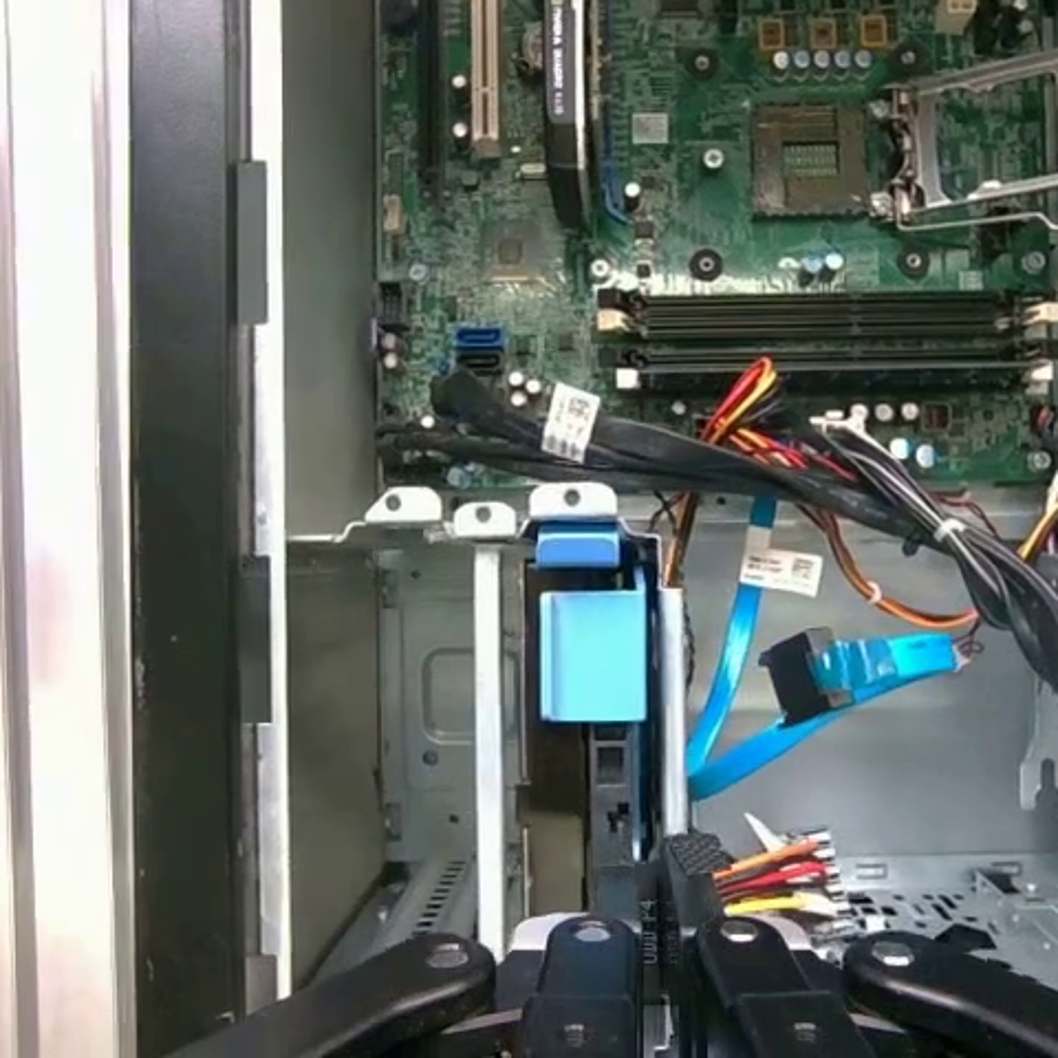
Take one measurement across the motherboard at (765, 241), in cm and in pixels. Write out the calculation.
Real size ~ 24.3 cm
Endpoints: (380, 241), (1050, 241)
Apparent size = 1050 - 380 = 670 px
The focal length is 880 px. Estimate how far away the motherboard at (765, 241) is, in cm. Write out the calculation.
Depth = focal length * real size / apparent size = 880 * 24.3 / 670 = 31.9 cm
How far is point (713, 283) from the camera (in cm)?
31.7
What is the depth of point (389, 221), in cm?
31.5
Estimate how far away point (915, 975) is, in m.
0.11
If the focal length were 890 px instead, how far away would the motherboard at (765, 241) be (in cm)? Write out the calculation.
Depth = focal length * real size / apparent size = 890 * 24.3 / 670 = 32.3 cm
